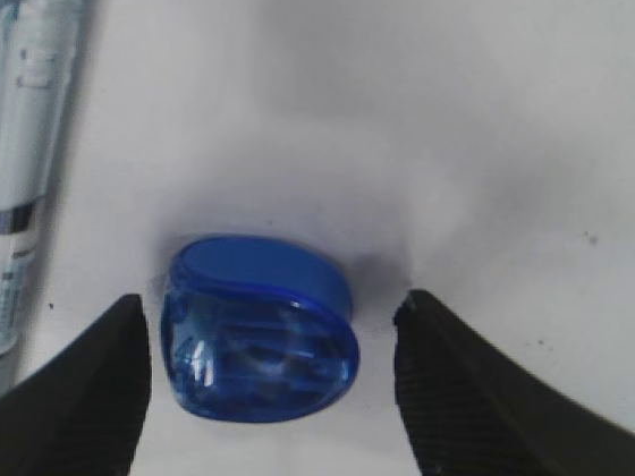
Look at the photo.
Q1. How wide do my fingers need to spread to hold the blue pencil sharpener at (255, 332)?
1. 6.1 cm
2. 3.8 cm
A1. 2

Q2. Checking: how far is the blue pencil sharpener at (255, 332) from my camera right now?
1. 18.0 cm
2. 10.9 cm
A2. 2

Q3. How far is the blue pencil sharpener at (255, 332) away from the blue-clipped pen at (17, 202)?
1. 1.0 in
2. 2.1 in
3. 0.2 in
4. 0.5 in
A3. 2

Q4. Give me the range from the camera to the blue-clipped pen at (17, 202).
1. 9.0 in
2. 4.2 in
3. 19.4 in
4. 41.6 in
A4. 2

